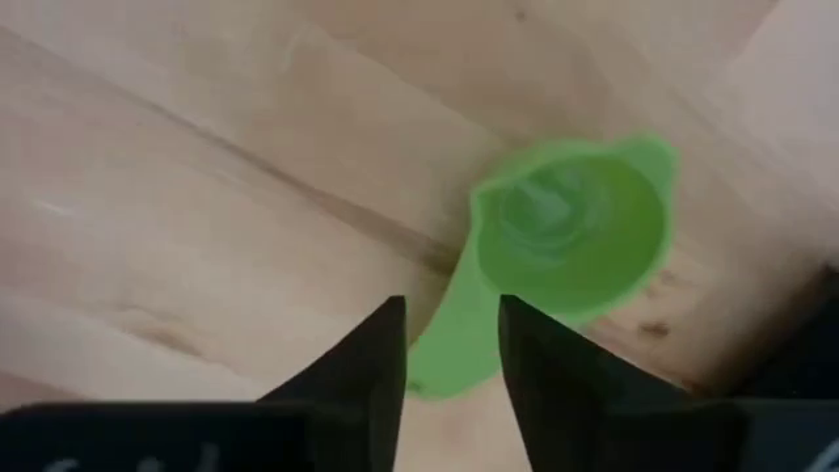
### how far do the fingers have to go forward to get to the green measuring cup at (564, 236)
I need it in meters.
around 0.049 m

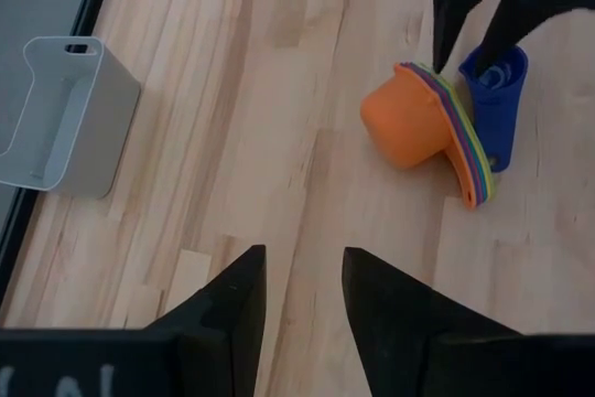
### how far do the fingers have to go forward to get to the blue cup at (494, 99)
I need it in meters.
around 0.254 m

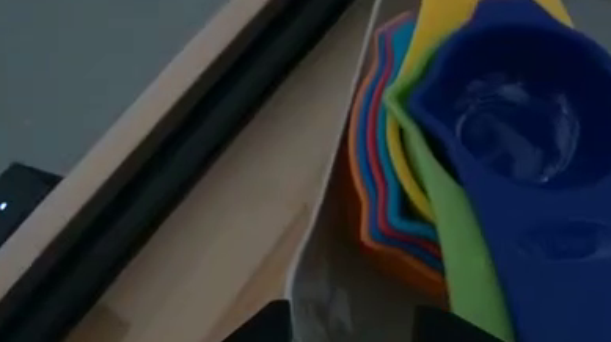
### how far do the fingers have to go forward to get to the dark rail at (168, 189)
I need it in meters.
around 0.091 m

